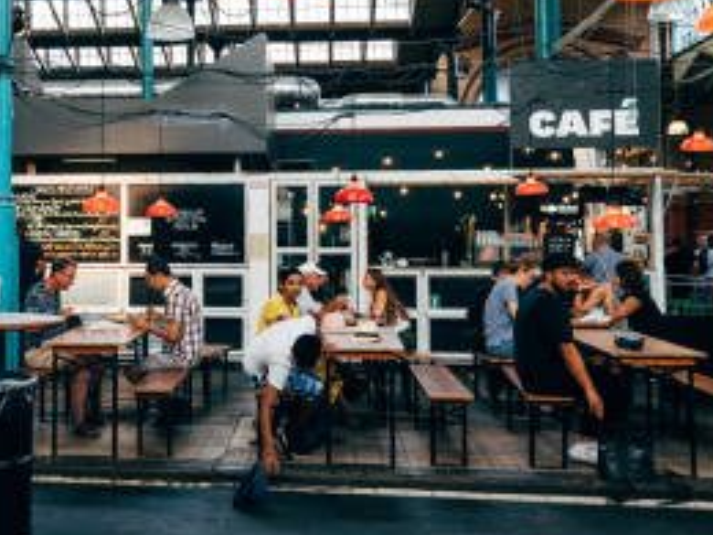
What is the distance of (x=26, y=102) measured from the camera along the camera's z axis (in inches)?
529

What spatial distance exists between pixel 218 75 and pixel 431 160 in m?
5.27

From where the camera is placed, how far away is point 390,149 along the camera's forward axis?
58.0ft

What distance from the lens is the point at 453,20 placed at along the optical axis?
2168cm

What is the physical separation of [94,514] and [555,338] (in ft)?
12.8

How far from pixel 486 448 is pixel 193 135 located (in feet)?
22.1

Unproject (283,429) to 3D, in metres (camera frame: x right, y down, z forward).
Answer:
(-0.66, 1.40, 8.61)

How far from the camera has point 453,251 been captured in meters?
18.1

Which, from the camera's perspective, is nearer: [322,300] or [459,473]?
[459,473]

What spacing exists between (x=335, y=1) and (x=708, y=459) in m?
13.7

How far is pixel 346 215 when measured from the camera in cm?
1437

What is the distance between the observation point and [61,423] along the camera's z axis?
9716 mm

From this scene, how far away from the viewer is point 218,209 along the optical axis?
14905 millimetres

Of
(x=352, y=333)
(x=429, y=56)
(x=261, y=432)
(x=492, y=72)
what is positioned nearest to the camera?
(x=261, y=432)

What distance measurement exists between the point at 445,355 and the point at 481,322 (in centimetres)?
327

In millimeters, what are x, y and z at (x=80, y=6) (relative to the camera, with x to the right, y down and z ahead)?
(-5902, -5626, 19794)

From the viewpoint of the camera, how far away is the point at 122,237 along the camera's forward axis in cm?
1485

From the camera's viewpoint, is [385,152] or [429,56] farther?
[429,56]

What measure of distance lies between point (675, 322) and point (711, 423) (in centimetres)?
135

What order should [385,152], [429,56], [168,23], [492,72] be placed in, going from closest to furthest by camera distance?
1. [168,23]
2. [385,152]
3. [492,72]
4. [429,56]

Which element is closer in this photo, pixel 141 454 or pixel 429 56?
pixel 141 454

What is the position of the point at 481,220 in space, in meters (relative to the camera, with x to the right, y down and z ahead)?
(2.20, -0.89, 18.32)

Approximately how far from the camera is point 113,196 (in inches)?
580
